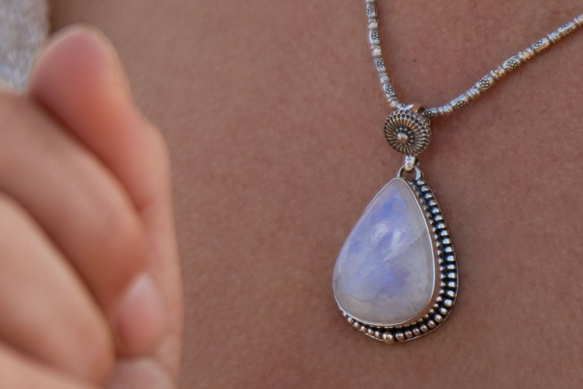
how far away is the teardrop pendant located at (398, 264) from the camera in this shot
Options: 18.6 centimeters | 31.7 centimeters
31.7 centimeters
Estimate how far from the lens the silver bezel setting located at (440, 284) is.
Options: 31.6 centimeters | 73.8 centimeters | 48.3 centimeters
31.6 centimeters
Estimate how far the spot at pixel (287, 337) lies from the silver bezel setting located at (440, 284) in the physical scene.
Options: 6.6 centimeters | 12.7 centimeters | 3.4 centimeters
3.4 centimeters
I want the one farther from the camera, the spot at pixel (287, 81) or the spot at pixel (51, 237).
Options: the spot at pixel (287, 81) | the spot at pixel (51, 237)
the spot at pixel (287, 81)
the spot at pixel (287, 337) or the spot at pixel (144, 40) nearer to camera
Options: the spot at pixel (287, 337) | the spot at pixel (144, 40)
the spot at pixel (287, 337)
Find the real distance, not the image one, between the teardrop pendant located at (398, 264) and the spot at pixel (287, 81).
Options: 4.1 centimeters | 1.8 centimeters | 2.7 centimeters | 6.2 centimeters
6.2 centimeters
How far apart, point to point, are the spot at pixel (51, 237) and the spot at pixel (144, 40)?
Options: 33.1 centimeters | 16.4 centimeters | 23.3 centimeters
16.4 centimeters
